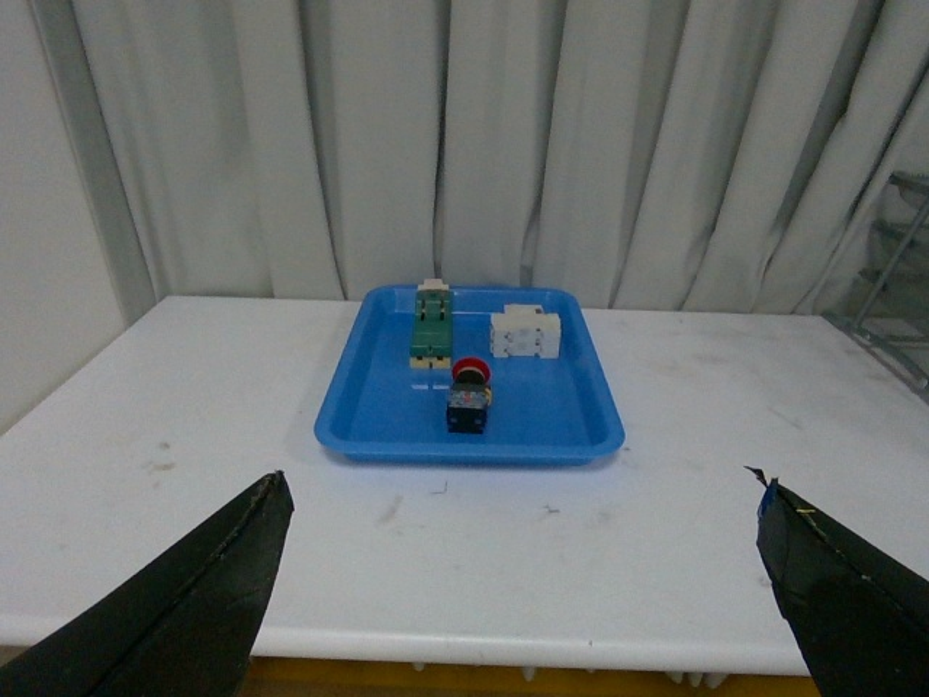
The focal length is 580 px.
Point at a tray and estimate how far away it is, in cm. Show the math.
Position in the image: (363, 421)
Endpoints: (335, 372), (605, 379)
Size in pixels = √((605 − 335)² + (379 − 372)²) = 270 px
Real size ≈ 25.9 cm
Distance = focal length × real size / size in pixels = 580 × 25.9 / 270 = 55.6 cm
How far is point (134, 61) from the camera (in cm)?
59.5
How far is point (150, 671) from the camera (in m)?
0.064
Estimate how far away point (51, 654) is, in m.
0.061
